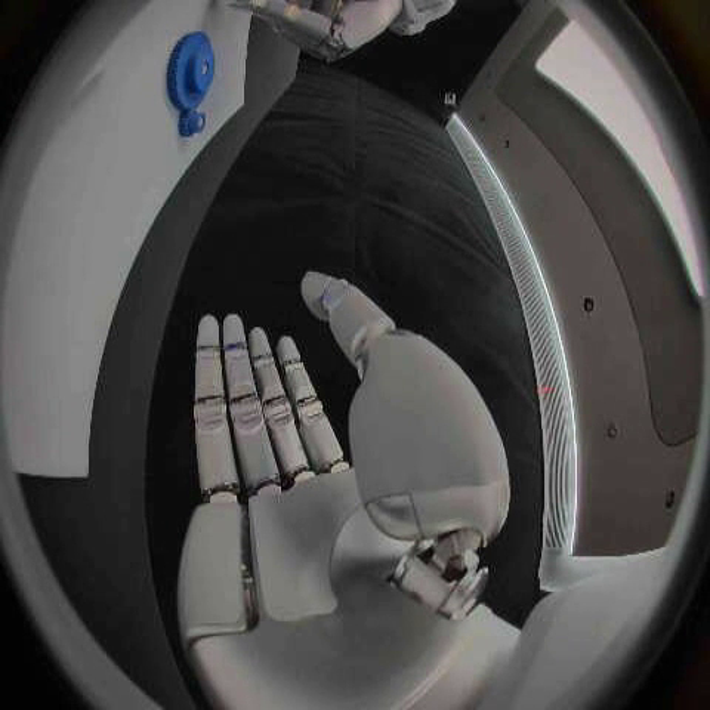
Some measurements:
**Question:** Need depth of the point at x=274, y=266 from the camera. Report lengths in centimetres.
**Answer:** ~57.2 cm

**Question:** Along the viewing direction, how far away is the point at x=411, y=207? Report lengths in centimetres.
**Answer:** ~89.8 cm

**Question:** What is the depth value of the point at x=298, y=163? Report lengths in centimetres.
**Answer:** ~73.8 cm

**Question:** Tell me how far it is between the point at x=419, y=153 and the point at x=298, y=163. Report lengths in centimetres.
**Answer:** ~104.4 cm

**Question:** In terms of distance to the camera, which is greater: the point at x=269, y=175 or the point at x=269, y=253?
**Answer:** the point at x=269, y=175

